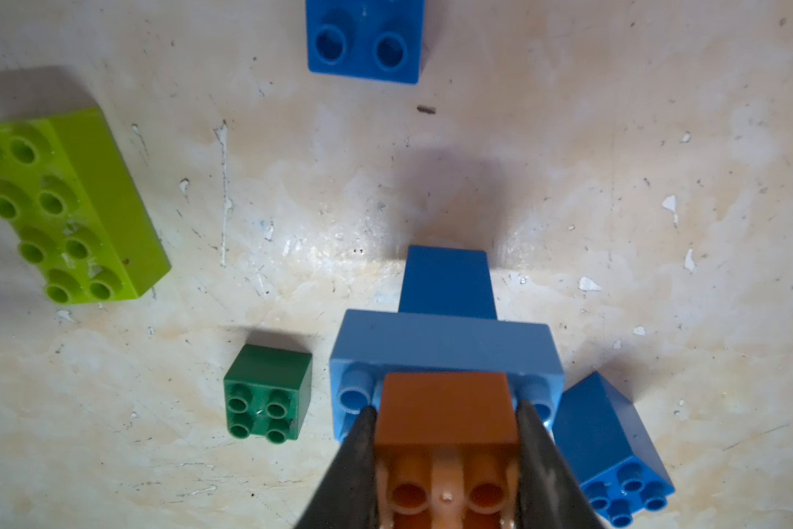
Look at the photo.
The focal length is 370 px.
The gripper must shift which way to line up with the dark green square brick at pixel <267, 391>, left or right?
left
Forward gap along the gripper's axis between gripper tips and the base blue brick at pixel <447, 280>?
0.048 metres
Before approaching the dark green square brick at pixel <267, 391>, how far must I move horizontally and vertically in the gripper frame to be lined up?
0.076 metres to the left and 0.046 metres down
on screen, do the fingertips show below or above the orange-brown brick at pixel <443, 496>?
above
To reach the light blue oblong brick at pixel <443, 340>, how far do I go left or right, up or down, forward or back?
0.000 metres to the left, 0.011 metres up and 0.017 metres forward
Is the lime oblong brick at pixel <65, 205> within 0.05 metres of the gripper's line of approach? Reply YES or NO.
NO
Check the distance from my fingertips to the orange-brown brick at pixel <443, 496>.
0.017 metres
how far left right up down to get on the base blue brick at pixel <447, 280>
0.001 metres to the right and 0.007 metres up
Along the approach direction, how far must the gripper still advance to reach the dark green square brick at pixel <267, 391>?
0.046 metres
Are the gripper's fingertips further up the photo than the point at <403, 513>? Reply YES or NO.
YES
